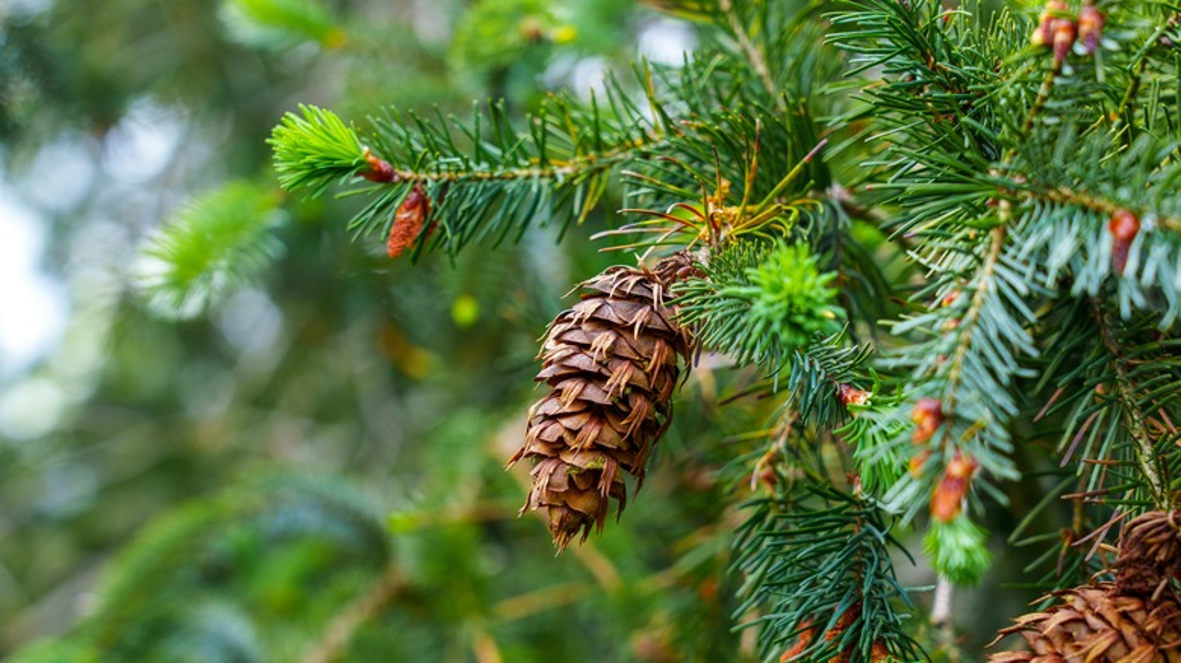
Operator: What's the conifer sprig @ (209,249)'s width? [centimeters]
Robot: 3.0 centimetres
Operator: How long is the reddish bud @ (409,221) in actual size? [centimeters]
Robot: 1.7 centimetres
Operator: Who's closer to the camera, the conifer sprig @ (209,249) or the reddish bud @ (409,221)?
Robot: The reddish bud
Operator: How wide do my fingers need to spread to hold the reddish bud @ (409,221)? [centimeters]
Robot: 0.9 centimetres
